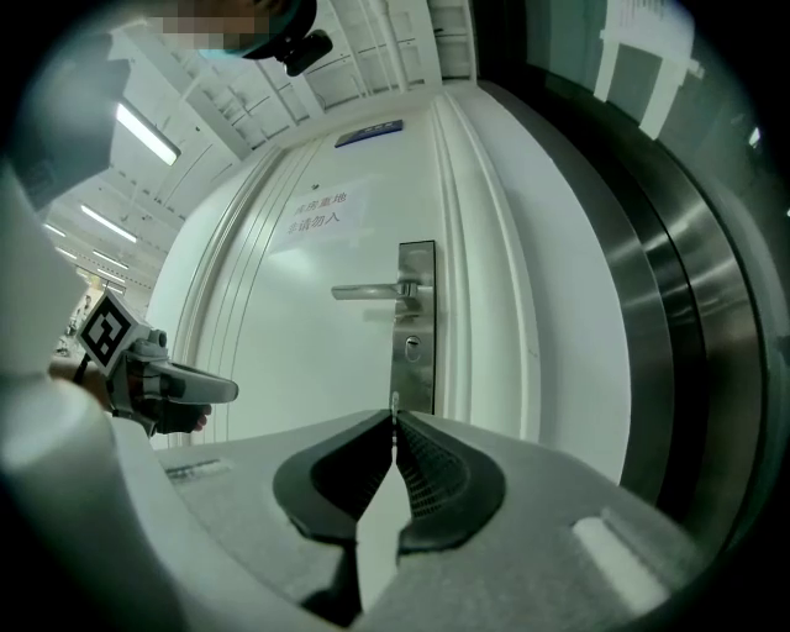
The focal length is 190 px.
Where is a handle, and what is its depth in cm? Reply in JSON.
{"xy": [379, 290], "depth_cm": 26.4}
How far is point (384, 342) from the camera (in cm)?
30.5
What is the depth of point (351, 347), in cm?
31.9
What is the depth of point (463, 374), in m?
0.226
